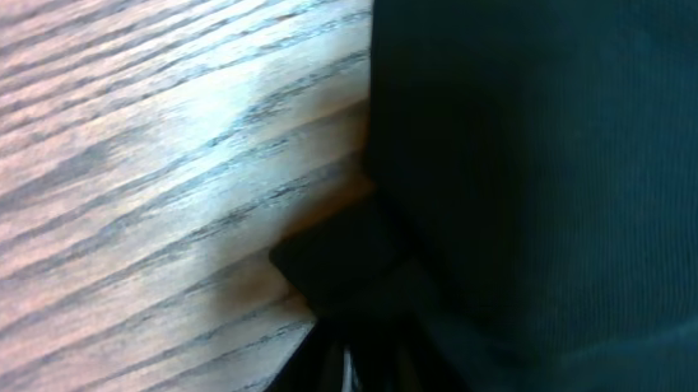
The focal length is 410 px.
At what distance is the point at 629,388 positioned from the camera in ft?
0.356

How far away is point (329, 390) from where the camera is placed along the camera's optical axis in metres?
0.067

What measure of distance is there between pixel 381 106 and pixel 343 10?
0.88 inches

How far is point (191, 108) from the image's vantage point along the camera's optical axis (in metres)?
0.093

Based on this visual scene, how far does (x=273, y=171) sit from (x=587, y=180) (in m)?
0.072

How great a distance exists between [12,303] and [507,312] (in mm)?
118

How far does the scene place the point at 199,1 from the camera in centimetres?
8.9

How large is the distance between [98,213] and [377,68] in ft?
0.238

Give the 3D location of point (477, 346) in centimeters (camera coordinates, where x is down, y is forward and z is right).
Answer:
(3.8, 10.3, 3.2)

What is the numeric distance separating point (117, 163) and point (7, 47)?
33mm

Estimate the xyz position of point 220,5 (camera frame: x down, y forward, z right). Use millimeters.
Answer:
(-41, 89, -28)

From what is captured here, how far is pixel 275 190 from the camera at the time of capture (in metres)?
0.097

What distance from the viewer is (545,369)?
0.333 feet

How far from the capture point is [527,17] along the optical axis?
0.088 metres

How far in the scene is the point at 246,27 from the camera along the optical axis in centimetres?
9.0

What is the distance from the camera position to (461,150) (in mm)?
93

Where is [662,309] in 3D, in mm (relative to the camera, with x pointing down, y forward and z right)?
(27, 96, 76)

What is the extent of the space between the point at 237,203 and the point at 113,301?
0.039 meters
